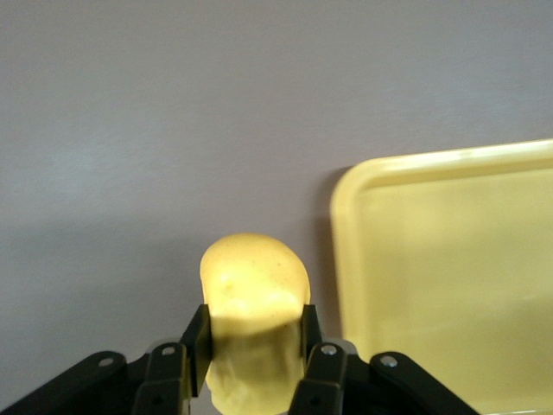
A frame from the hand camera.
Q1. Locate the potato with one point. It may not be in the frame, in which case answer "skip".
A1. (252, 298)

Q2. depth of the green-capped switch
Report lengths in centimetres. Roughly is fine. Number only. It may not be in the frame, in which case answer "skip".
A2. skip

Q3. How much distance separates the camera from pixel (270, 207) (centimetres)? Roughly is fine. Number only.
A3. 28

